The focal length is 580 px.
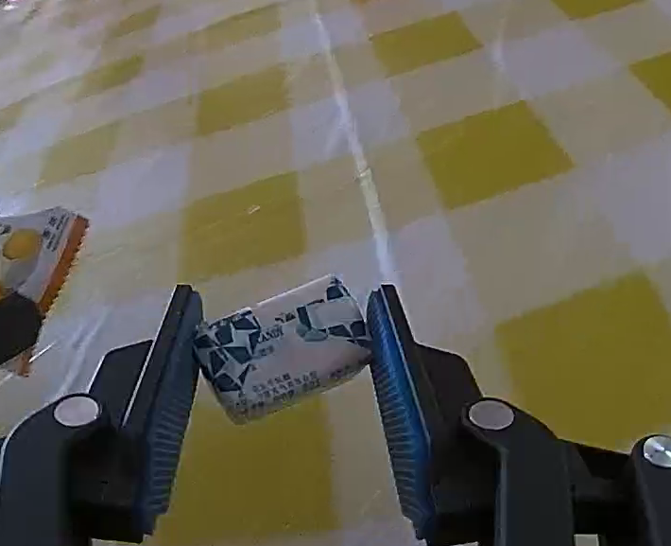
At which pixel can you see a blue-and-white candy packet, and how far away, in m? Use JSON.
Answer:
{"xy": [283, 343], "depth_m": 0.112}

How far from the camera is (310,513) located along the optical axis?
16.2 cm

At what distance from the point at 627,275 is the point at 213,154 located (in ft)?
0.70

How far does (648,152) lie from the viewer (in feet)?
0.70

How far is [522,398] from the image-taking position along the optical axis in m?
0.17

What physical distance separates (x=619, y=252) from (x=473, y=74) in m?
0.14

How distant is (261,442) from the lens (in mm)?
182

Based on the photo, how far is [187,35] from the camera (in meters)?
0.43

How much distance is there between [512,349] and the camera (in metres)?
0.18

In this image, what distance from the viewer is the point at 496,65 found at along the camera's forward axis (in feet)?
0.92

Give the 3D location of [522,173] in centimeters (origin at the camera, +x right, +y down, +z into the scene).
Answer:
(7.7, -3.8, 22.8)

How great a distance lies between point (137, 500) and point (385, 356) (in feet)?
0.16

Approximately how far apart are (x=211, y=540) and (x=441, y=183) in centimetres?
16.2

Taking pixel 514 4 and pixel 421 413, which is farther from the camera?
pixel 514 4

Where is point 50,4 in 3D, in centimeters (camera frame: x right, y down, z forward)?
(-40.3, -36.7, 68.6)

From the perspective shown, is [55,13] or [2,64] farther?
[55,13]

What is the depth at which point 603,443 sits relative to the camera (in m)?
0.15

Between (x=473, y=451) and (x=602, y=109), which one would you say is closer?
(x=473, y=451)
